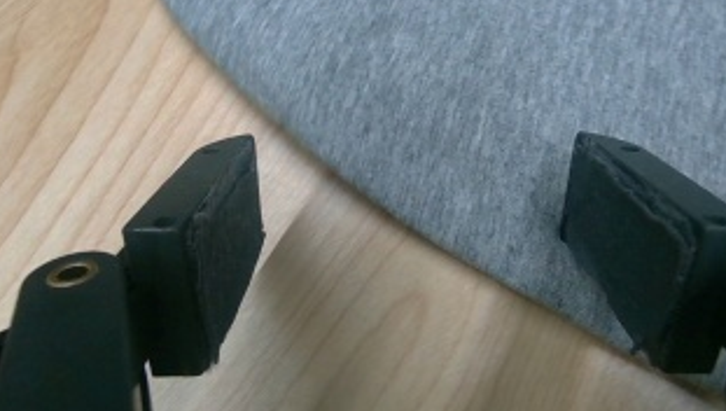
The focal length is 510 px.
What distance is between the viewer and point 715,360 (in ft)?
0.23

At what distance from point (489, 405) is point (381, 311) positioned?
0.088 ft

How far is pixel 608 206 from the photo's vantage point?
8.1 centimetres

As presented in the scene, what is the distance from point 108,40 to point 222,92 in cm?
3.8

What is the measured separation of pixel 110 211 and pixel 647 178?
4.32 inches

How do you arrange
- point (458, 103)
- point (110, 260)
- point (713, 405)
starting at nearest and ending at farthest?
point (110, 260), point (713, 405), point (458, 103)

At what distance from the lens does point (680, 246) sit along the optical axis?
6.6cm

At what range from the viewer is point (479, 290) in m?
0.10

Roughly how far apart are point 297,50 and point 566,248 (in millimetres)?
78

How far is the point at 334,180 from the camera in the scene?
11.5 cm

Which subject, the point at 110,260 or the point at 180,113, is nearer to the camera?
the point at 110,260

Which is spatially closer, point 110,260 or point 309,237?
point 110,260

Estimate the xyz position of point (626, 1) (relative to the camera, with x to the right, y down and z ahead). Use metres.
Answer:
(0.065, -0.050, 0.120)

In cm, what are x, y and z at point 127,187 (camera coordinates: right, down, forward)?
(-5.5, -0.4, 12.0)

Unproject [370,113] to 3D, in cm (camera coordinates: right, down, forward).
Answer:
(0.2, -2.2, 11.9)

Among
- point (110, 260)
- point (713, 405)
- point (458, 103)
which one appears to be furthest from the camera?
point (458, 103)

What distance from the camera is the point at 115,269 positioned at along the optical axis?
0.07 metres

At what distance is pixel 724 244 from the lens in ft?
0.21

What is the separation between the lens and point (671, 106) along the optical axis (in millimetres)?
111

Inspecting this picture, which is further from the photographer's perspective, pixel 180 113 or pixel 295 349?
pixel 180 113

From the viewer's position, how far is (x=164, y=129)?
0.407 feet

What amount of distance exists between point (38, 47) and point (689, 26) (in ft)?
0.55

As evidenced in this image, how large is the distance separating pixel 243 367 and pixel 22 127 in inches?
3.35
